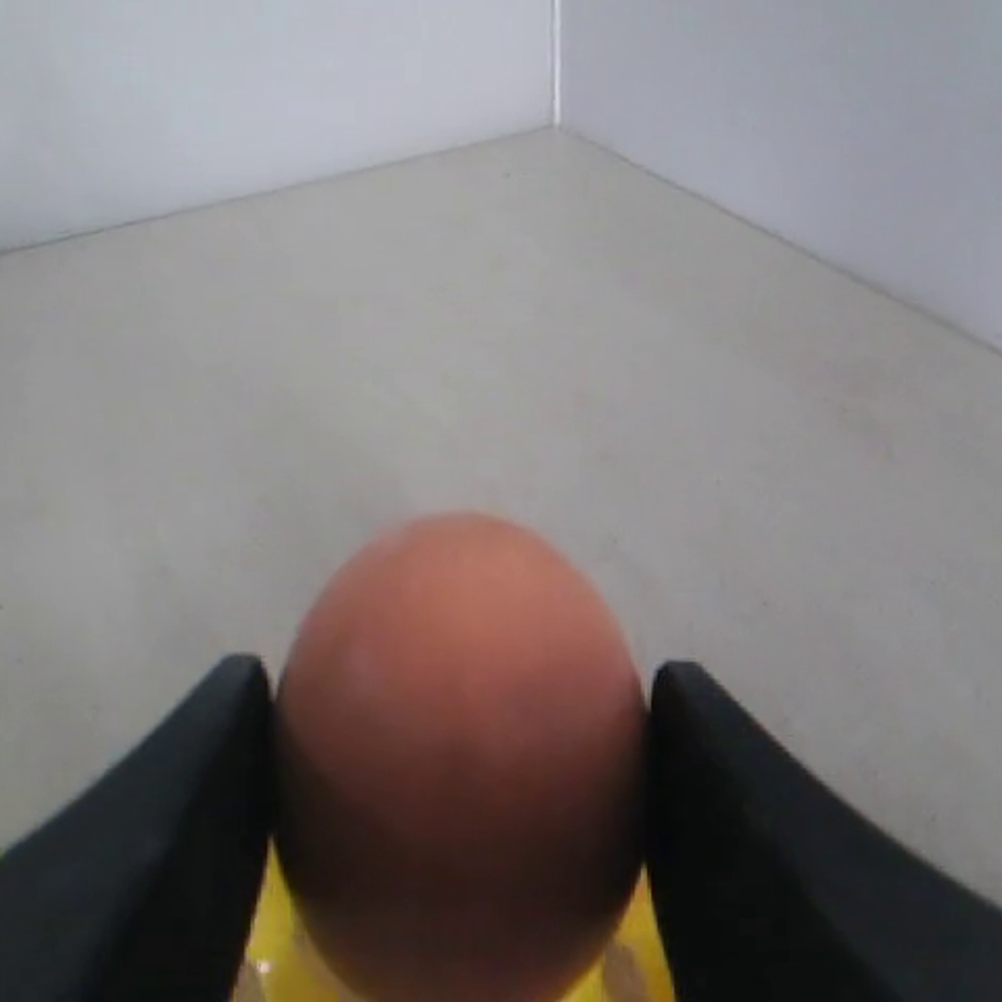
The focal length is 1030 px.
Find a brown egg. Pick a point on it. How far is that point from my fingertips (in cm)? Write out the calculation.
Where the fingertips would meet: pixel (463, 729), depth: about 12.0 cm
Brown egg: pixel (460, 700), depth: about 9.8 cm
Ahead = object depth - fingertip depth = 9.8 - 12.0 = -2.2 cm
Right of the fingertips: about 0.0 cm
Down from the fingertips: about -0.9 cm
Total distance = sqrt(ahead^2 + right^2 + down^2) = sqrt((-2.2)^2 + 0.0^2 + (-0.9)^2) = 2.4 cm
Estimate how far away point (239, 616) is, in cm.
36.9
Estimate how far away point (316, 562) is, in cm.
39.1
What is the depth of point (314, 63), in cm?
66.2
